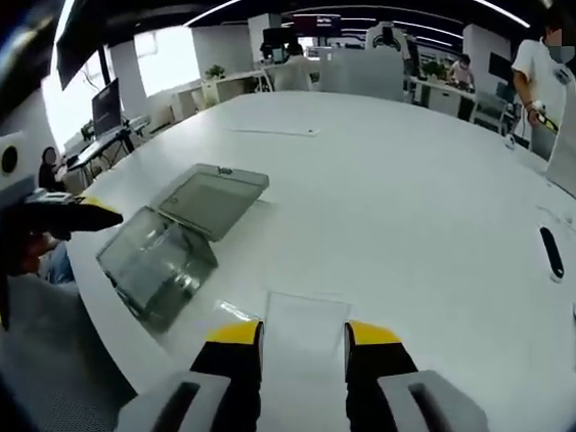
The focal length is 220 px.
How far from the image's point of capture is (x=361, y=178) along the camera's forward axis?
345 mm

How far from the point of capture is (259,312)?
195 millimetres

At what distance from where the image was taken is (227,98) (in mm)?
3609

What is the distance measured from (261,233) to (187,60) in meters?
5.635

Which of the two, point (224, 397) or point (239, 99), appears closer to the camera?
point (224, 397)

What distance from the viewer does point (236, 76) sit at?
131.79 inches

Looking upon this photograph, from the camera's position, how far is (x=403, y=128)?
0.534 metres

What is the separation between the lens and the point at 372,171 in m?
0.360

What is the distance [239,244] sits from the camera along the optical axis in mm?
266

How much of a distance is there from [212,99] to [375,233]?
4.303 meters

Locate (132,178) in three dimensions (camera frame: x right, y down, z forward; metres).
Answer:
(-0.448, -0.113, 0.496)

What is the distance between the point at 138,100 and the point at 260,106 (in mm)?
4414

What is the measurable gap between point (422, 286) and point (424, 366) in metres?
0.088

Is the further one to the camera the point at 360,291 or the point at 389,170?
the point at 389,170

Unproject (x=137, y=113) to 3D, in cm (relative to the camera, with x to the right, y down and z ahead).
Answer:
(-321.5, -222.9, 338.3)

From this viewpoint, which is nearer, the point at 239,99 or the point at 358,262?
the point at 358,262

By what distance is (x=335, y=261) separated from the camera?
230 mm

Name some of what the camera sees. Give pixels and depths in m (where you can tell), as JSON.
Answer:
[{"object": "clear plastic guide fixture", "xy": [156, 264]}, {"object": "divider", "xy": [304, 321]}, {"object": "white table", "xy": [391, 181], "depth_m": 0.333}, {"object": "flat clear panel", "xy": [213, 199]}]
